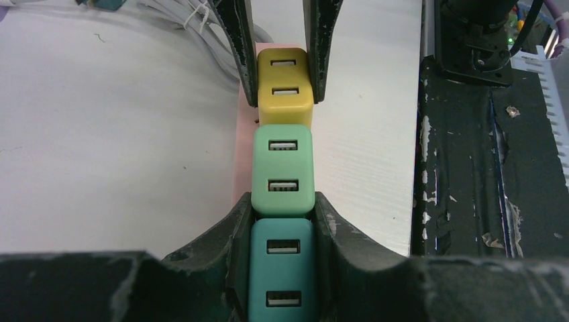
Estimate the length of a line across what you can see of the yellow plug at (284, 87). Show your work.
Physical span ~ 2.4 cm
Endpoints: (258, 87), (311, 87)
Span in the image = 311 - 258 = 53 px
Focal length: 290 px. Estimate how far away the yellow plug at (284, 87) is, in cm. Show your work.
Distance = focal length * physical span / span in the image = 290 * 2.4 / 53 = 13.1 cm
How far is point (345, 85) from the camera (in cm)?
26.8
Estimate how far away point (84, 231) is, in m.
0.192
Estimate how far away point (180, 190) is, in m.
0.210
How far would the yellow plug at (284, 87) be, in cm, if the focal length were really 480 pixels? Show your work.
Distance = focal length * physical span / span in the image = 480 * 2.4 / 53 = 21.7 cm
